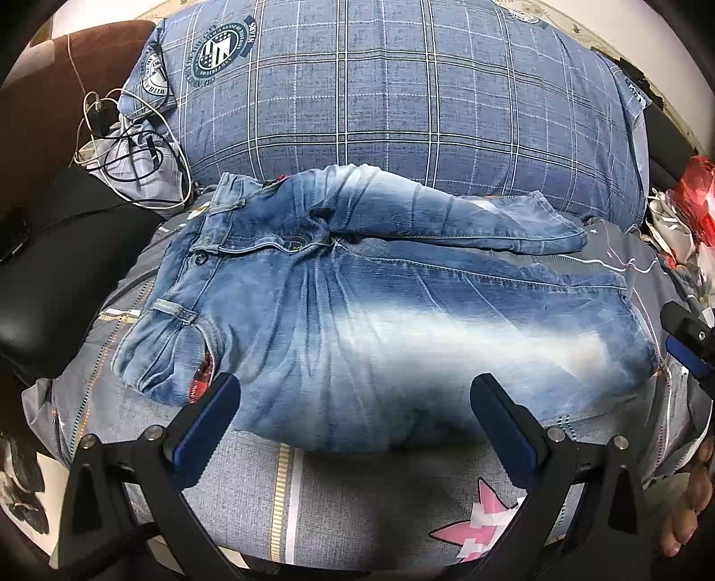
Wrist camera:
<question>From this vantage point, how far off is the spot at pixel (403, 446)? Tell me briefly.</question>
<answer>Depth: 18.1 centimeters.</answer>
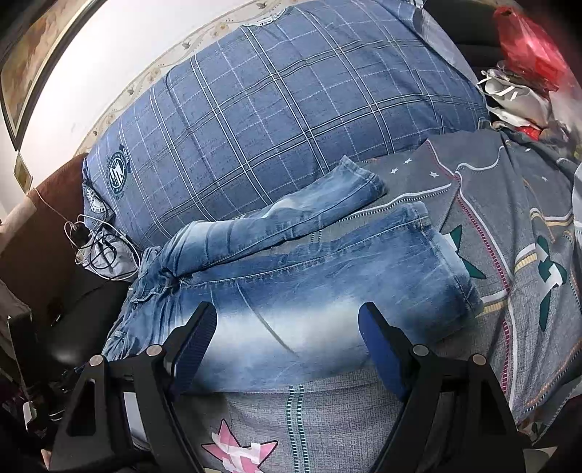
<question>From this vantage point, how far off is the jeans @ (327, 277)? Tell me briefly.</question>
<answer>Depth: 25.9 centimeters.</answer>
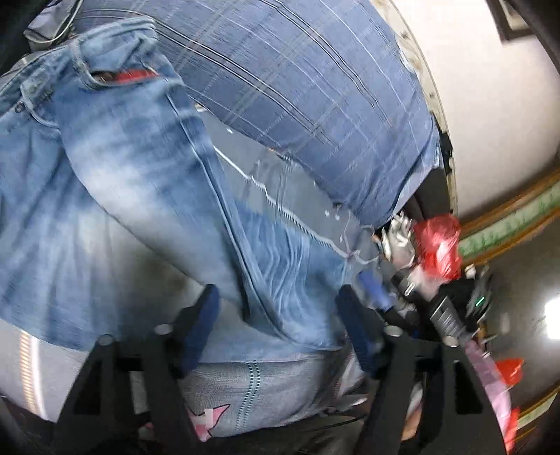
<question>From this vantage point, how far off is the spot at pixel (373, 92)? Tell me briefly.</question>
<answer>Depth: 40.9 centimeters.</answer>
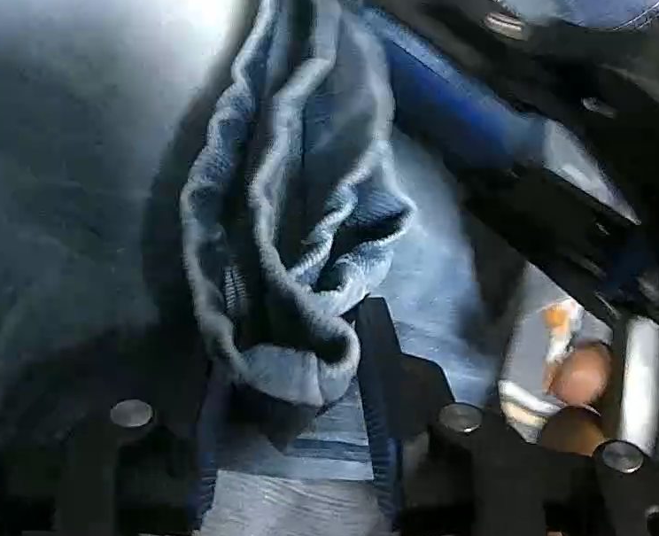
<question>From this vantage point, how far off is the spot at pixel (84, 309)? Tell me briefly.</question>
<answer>Depth: 11.3 centimeters.</answer>
